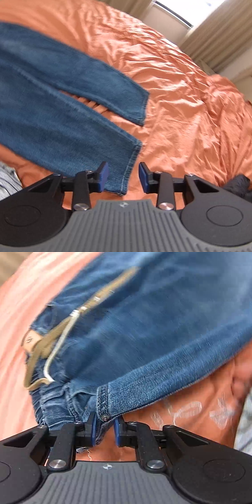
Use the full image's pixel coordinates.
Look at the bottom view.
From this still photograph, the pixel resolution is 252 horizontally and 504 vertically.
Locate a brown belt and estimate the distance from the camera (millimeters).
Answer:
[44,343], 289 millimeters

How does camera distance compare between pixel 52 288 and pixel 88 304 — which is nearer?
pixel 88 304

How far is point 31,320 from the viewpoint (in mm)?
404

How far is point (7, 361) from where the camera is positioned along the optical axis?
396 millimetres

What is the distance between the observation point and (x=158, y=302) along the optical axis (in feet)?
0.762

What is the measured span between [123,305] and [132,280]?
5.2cm

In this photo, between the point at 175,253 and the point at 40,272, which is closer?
the point at 175,253

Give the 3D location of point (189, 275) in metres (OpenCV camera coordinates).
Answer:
(0.111, -0.169, 0.230)

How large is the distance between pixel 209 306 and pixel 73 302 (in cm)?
24.7

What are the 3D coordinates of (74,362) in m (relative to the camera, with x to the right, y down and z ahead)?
(-0.078, -0.023, 0.244)

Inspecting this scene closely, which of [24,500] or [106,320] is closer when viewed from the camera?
[24,500]

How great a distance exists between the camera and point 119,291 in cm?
25.0

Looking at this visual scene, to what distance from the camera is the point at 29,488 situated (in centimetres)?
4.1

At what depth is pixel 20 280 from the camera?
23.70 inches

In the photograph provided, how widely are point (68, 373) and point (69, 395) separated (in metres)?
0.035

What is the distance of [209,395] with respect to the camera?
0.554ft

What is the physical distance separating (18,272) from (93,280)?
81.4 centimetres

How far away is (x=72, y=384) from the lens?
23.5 centimetres
